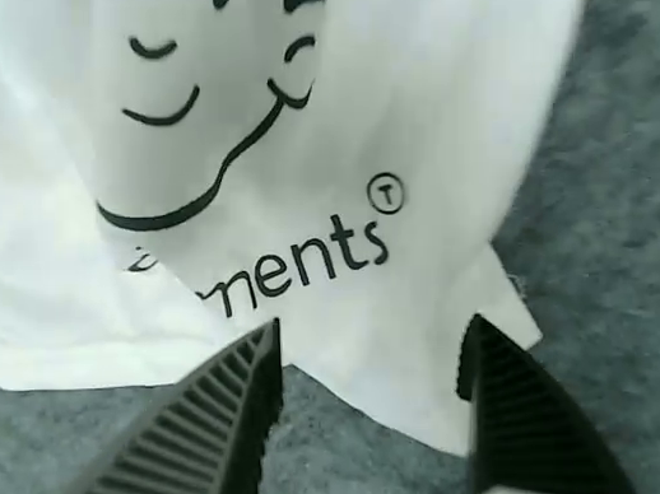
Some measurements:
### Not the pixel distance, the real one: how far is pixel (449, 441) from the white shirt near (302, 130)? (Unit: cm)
11.2 cm.

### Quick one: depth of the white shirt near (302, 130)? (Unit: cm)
17.1 cm.

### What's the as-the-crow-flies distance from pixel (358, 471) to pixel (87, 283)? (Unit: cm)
11.4 cm.

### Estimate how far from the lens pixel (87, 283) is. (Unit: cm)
19.8 cm.

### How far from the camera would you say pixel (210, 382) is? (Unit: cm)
10.7 cm.

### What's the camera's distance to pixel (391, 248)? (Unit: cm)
17.7 cm.

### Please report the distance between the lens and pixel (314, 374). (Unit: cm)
19.0 cm.

